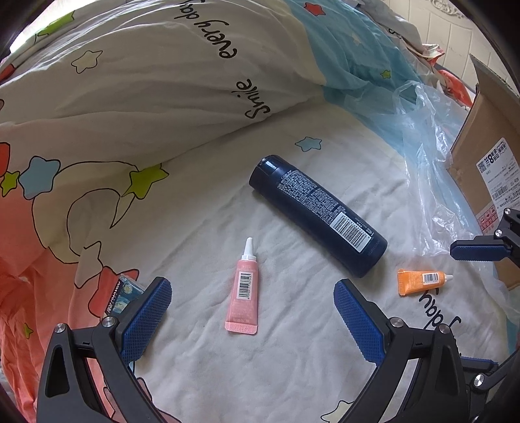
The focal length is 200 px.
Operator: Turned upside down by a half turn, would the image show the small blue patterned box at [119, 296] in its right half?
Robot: yes
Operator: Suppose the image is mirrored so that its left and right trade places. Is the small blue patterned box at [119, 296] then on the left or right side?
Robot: right
